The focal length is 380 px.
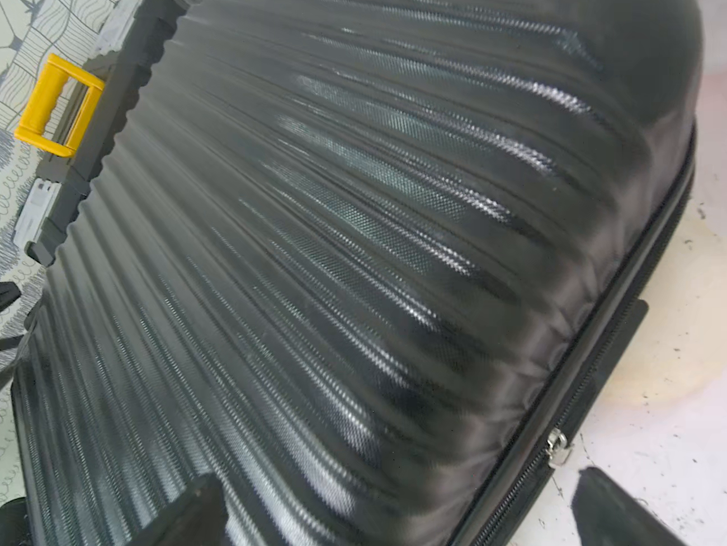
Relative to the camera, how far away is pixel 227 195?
0.602 feet

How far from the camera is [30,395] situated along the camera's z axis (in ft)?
0.92

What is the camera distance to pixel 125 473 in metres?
0.19

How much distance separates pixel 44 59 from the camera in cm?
64.8

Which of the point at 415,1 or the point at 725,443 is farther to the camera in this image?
the point at 725,443

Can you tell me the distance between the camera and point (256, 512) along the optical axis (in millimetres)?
146

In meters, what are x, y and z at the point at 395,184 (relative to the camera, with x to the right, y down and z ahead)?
(0.011, -0.028, 0.128)

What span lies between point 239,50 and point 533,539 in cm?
35.7

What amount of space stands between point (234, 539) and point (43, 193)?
0.63 m

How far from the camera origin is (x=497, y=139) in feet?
0.37

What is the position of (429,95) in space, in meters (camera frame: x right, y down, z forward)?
(0.023, -0.056, 0.128)

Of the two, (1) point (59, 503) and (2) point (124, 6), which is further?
(2) point (124, 6)

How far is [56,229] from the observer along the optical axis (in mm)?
535

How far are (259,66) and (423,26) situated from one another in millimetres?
96

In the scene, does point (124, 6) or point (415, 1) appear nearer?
point (415, 1)

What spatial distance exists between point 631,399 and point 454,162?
242 mm

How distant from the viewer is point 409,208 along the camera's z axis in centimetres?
12.4
